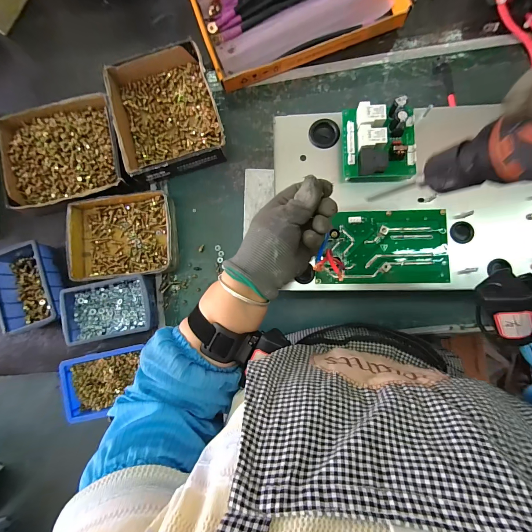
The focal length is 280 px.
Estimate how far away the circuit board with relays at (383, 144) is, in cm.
35.7
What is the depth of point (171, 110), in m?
0.478
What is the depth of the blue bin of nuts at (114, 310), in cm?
48.0
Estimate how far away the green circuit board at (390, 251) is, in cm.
37.2
